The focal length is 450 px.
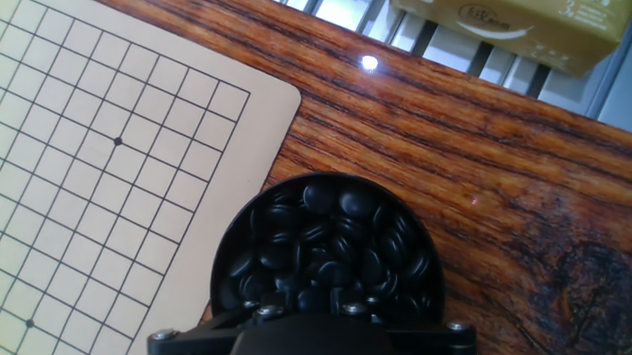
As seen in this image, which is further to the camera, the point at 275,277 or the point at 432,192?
the point at 432,192

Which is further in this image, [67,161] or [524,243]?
[67,161]

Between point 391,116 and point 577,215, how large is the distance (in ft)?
0.434

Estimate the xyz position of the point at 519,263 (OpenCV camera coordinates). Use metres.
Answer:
(0.128, 0.054, 0.285)

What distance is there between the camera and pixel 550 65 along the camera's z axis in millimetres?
289

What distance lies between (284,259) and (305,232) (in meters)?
0.020

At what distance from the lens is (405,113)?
30.2cm

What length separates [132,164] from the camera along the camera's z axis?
31.4 centimetres

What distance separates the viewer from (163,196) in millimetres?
310

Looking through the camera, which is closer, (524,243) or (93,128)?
(524,243)

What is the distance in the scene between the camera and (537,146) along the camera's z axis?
29.1 cm

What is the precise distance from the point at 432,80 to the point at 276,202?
0.445 feet

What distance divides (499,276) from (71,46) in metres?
0.334

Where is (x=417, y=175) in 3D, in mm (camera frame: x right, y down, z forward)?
(67, -1, 297)

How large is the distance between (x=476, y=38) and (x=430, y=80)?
0.039m

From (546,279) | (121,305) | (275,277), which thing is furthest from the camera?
(121,305)

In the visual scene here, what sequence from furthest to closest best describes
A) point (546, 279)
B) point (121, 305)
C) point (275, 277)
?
point (121, 305), point (546, 279), point (275, 277)

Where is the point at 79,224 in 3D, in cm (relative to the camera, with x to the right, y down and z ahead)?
(-16.2, 3.2, 31.3)

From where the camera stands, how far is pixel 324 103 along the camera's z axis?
0.308m

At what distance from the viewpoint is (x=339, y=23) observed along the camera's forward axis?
0.315 meters

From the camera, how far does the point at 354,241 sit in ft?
0.843

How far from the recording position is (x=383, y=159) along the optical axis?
30.0 centimetres

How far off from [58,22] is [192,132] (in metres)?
0.132
